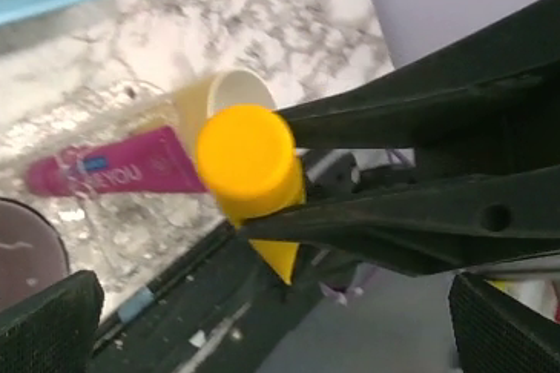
[request] With one ping from a sonar on the camera, would it pick up the echo off the yellow toothpaste at pixel (250, 166) before the one off the pink tube at pixel (148, 161)?
[reply] yes
[request] If this image were mirrored left-to-right, would the yellow toothpaste at pixel (250, 166) then be to the right or left of the pink tube at pixel (148, 161)?
[reply] left
[request] Are both of these false from the camera's view: 'the pink tube at pixel (148, 161) is left of the gripper' and 'the gripper is right of the pink tube at pixel (148, 161)'?
[reply] no
